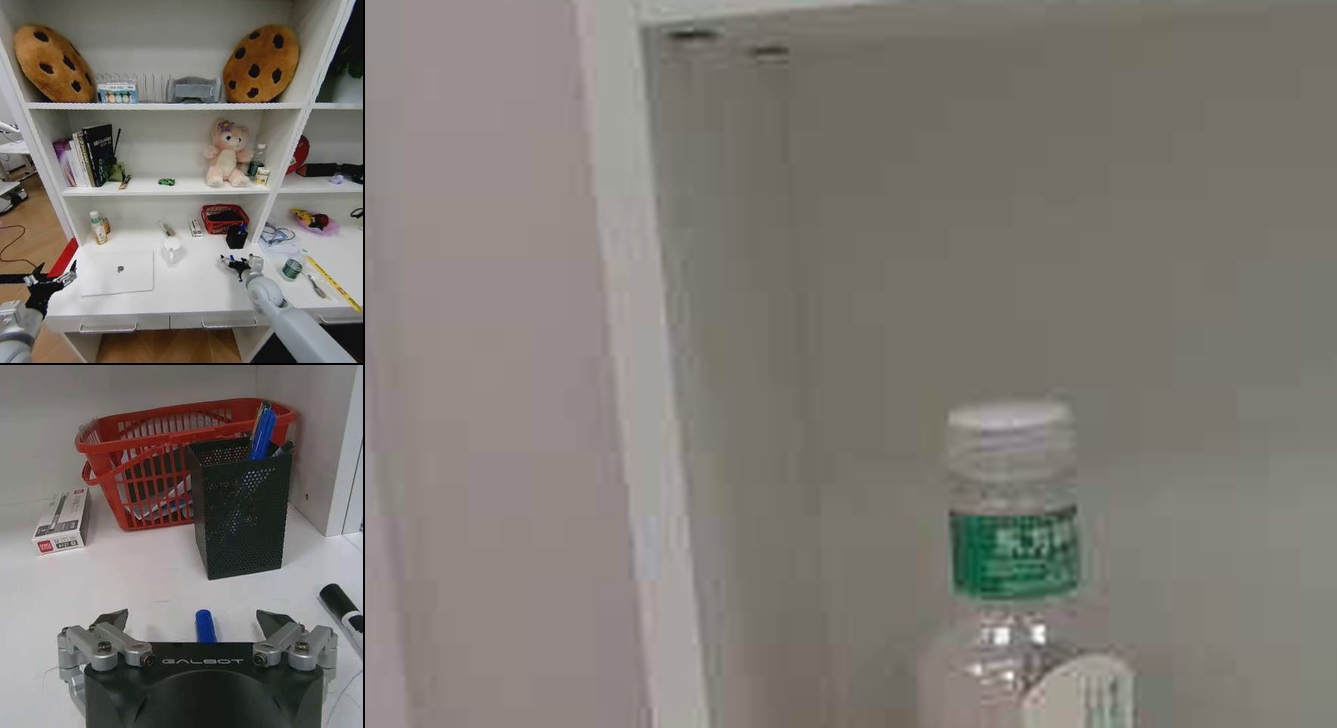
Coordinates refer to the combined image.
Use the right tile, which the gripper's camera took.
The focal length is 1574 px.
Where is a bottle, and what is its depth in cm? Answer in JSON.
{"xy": [1027, 697], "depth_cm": 48.2}
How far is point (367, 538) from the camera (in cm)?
76.0
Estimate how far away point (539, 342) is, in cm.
73.5
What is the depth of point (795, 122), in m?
0.679
